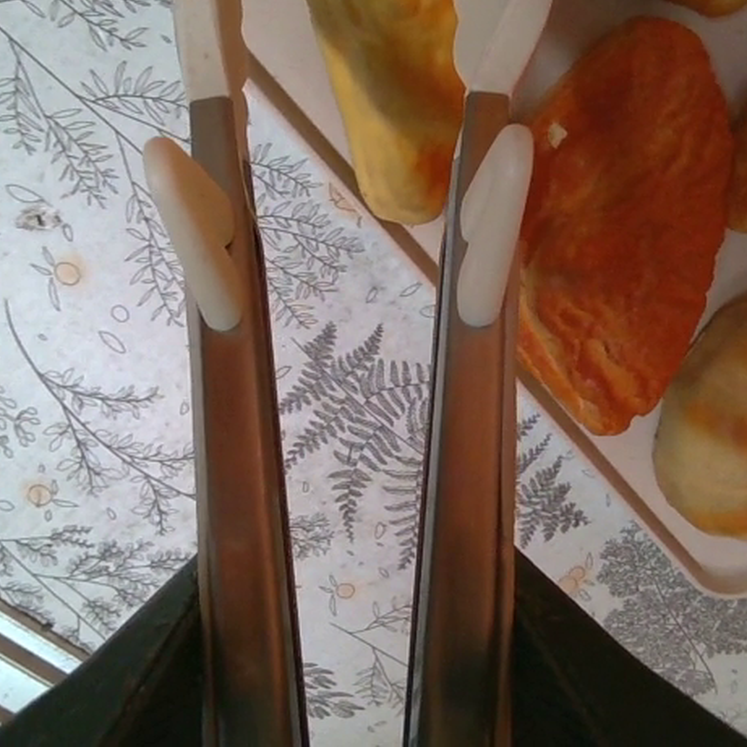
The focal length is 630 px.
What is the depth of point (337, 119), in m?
0.21
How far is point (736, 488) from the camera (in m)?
0.24
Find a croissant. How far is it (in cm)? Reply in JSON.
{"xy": [744, 439], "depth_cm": 24.1}
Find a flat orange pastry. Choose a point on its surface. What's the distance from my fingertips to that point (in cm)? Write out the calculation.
Where the fingertips would meet: pixel (354, 575), depth ≈ 9.6 cm
Flat orange pastry: pixel (623, 229), depth ≈ 20.0 cm
Forward = object depth - fingertip depth = 20.0 - 9.6 = 10.4 cm
Right of the fingertips ≈ 8.8 cm
Down from the fingertips ≈ -7.5 cm
Distance = sqrt(forward^2 + right^2 + down^2) = sqrt(10.4^2 + 8.8^2 + (-7.5)^2) = 15.6 cm
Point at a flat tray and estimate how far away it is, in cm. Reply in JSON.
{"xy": [639, 512], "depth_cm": 27.7}
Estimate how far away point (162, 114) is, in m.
0.21
